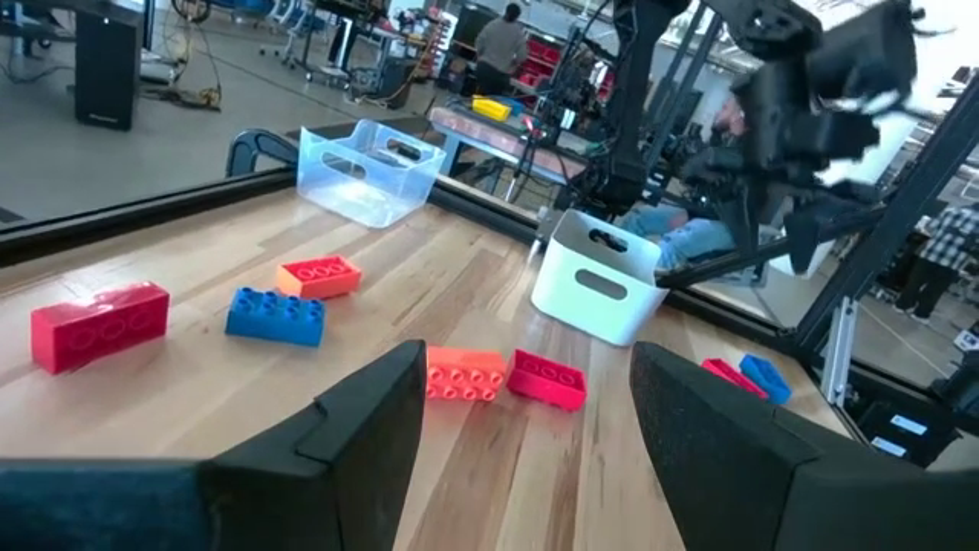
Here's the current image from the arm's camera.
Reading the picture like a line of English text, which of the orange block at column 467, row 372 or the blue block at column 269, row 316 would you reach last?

the orange block

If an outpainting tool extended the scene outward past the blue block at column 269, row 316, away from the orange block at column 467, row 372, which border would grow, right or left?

left

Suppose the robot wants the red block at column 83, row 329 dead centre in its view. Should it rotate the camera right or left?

left

